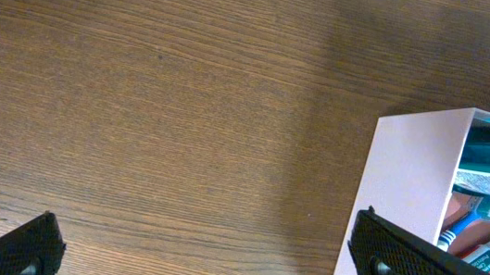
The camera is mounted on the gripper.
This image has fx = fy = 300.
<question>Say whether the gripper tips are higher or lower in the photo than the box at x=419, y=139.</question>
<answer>Lower.</answer>
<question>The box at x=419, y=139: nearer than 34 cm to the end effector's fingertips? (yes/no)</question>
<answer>Yes.</answer>
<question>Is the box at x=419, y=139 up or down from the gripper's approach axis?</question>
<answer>Down.</answer>
